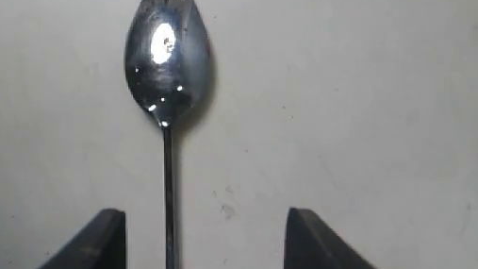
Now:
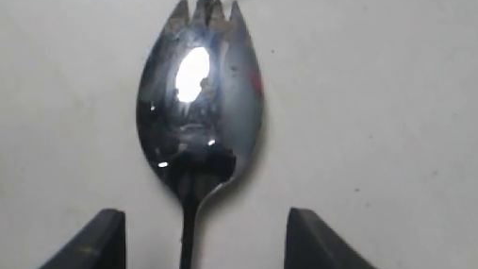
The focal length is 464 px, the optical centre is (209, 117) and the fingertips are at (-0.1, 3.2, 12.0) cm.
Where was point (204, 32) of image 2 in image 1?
[163, 7]
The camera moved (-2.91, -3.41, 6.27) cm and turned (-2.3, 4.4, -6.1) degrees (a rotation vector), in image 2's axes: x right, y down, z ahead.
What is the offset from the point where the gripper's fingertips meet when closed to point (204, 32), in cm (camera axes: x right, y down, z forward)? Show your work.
In image 1: (163, 7)
Lens distortion: small
Without the rotation = (163, 7) rotated by (2.3, -4.4, 6.1) degrees = (139, -20)
Disparity in x = 139 - 204 = -65 px
Pixels from centre = 139 - 209 = -70 px
Depth = (focal length · move right - pixels from centre · move ahead) / disparity = (464 · (-2.91) - (-70) · 6.27) / (-65) = (-1350.24 - (-438.9)) / (-65) = -911.34 / (-65) = 14.0 cm
Right of the camera = (x - centre x) · depth / focal length = (204 - 209) · 14.0 / 464 = -0.2 cm
Down from the camera = (y - centre y) · depth / focal length = (32 - 117) · 14.0 / 464 = -2.6 cm
From the fingertips = (right, down, depth) - fingertips = (-0.2, -2.6, 14.0) - (-0.1, 3.2, 12.0) = (-0.1, -5.8, 2.0) cm
Would closing now pinch that exact spot? no
